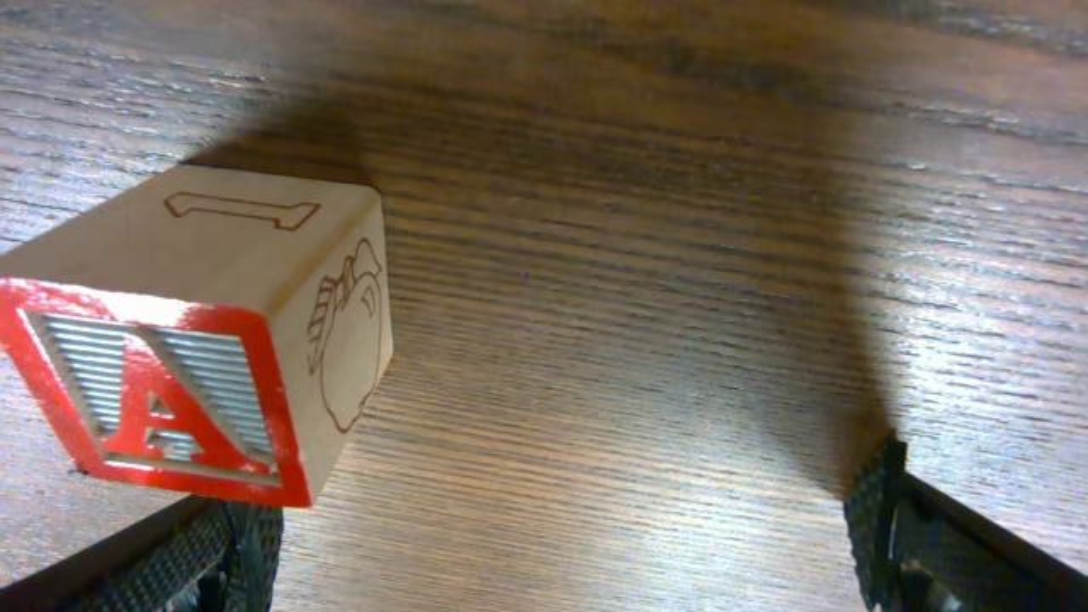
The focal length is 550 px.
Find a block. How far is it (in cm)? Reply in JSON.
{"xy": [198, 330], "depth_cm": 5.3}
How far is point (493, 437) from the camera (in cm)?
10.0
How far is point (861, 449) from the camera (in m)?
0.09
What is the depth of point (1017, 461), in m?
0.09
